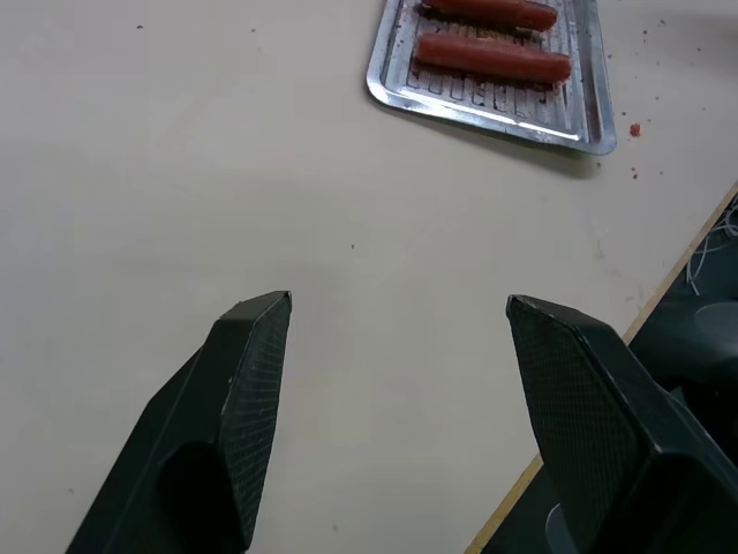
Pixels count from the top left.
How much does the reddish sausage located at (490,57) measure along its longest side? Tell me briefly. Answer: Around 79 mm long.
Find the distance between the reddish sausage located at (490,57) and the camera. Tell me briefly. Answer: Maybe 223 mm.
